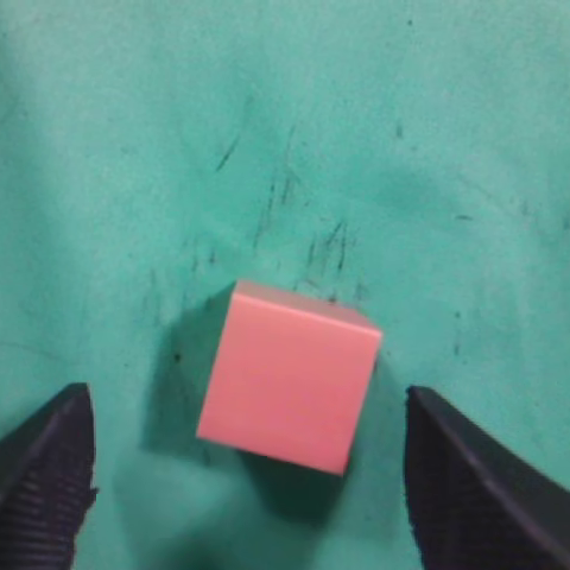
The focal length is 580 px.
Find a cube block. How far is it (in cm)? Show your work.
Position in the image: (289, 377)
Opposite edges: (215, 358), (365, 397)
Span in the image = √((365 − 215)² + (397 − 358)²) = 155 px
Physical span ≈ 3.2 cm
Depth = focal length × physical span ÷ span in the image = 580 × 3.2 ÷ 155 = 12.0 cm
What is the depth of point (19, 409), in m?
0.149
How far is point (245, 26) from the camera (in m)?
0.146
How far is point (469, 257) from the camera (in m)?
0.147
